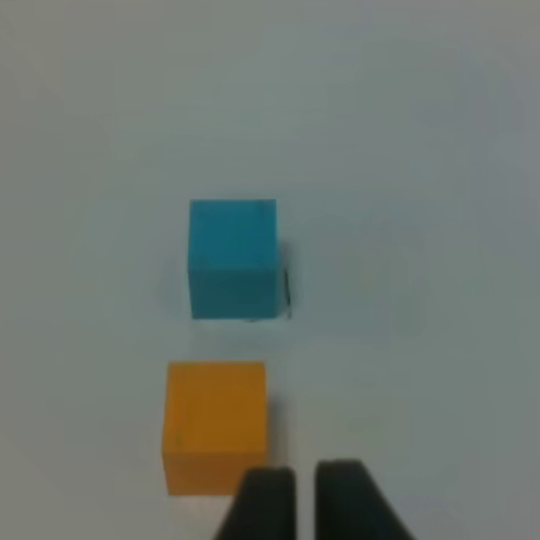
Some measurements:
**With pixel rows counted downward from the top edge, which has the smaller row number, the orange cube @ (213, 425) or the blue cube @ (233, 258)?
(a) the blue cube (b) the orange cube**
a

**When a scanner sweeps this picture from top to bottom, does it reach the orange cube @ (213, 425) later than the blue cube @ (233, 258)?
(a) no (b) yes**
b

